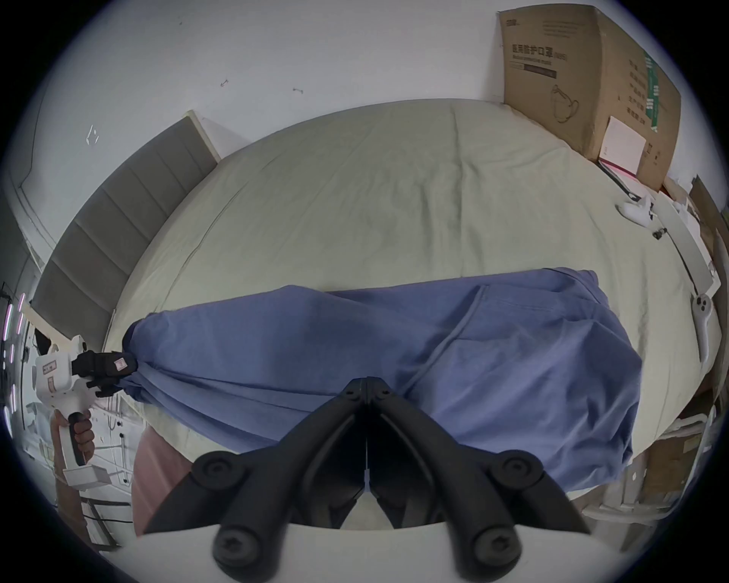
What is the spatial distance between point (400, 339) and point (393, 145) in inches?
15.82

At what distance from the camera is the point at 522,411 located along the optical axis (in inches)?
4.35

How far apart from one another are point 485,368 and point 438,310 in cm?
6.1

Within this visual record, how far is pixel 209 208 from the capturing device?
454 millimetres

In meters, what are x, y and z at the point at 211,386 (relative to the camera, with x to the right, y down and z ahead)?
(-0.159, 0.098, 0.173)

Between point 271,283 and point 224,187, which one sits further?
point 224,187

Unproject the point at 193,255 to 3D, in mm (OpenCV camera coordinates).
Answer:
(-344, -73, 343)

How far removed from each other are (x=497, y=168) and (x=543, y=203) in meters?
0.10

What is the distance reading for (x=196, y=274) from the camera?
0.998ft

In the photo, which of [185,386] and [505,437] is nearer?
[505,437]

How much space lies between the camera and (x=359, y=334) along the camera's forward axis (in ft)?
0.55

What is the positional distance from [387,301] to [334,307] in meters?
0.05

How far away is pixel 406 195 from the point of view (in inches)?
10.75

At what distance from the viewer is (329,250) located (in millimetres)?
248

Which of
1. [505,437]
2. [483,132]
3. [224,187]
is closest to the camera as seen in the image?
[505,437]

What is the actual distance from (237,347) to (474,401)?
0.693 feet

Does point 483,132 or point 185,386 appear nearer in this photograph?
point 185,386

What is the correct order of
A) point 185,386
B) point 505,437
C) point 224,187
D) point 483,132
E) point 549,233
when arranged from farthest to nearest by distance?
point 224,187 → point 483,132 → point 549,233 → point 185,386 → point 505,437

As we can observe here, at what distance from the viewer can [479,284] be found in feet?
0.57

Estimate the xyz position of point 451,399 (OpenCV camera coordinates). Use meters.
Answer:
(0.059, 0.073, 0.127)

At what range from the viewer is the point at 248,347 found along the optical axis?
0.18 m

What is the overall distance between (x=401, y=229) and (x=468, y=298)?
11.5 cm

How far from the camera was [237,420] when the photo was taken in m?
0.15
